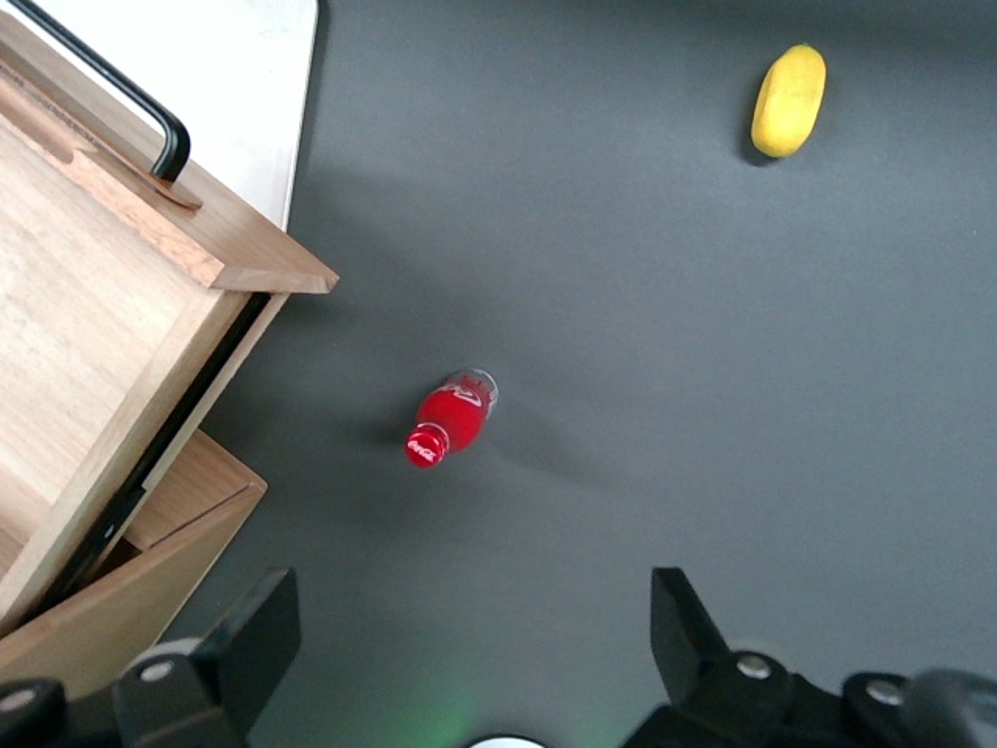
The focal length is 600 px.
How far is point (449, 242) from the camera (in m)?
0.580
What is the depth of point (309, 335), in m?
0.611
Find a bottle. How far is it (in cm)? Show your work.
Position in the image: (452, 416)
Edges: (428, 396), (473, 441)
Span in pixels = √((473 − 428)² + (441 − 396)²) = 64 px
Physical span ≈ 5.2 cm
Distance from the camera = focal length × physical span / span in pixels = 600 × 5.2 / 64 = 48.8 cm
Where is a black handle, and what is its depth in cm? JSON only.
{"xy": [172, 162], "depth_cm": 32.0}
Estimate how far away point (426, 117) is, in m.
0.561
